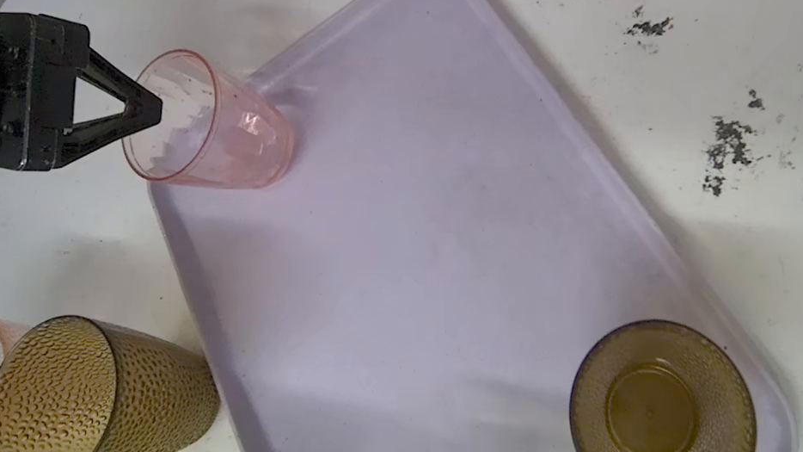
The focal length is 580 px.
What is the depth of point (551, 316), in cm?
33.7
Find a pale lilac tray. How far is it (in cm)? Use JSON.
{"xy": [408, 288], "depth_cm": 36.1}
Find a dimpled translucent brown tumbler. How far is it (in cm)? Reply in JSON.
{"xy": [59, 436], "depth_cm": 31.8}
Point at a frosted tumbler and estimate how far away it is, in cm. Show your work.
Location: (219, 141)
Edges: (197, 185), (225, 74)
Apparent size = √((225 - 197)² + (185 - 74)²) = 114 px
Physical size ≈ 6.7 cm
Distance from the camera = focal length × physical size / apparent size = 580 × 6.7 / 114 = 34.1 cm
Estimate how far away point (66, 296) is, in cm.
41.8
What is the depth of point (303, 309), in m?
0.372
